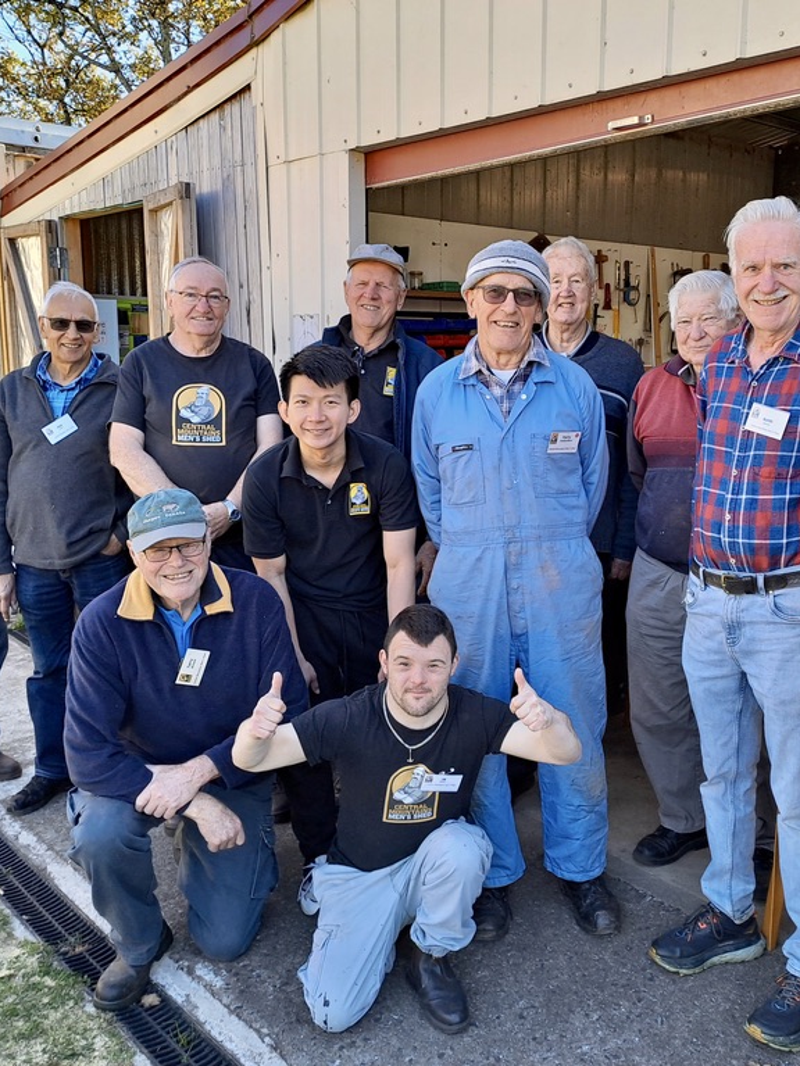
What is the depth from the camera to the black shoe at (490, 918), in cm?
277.7
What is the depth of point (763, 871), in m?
3.014
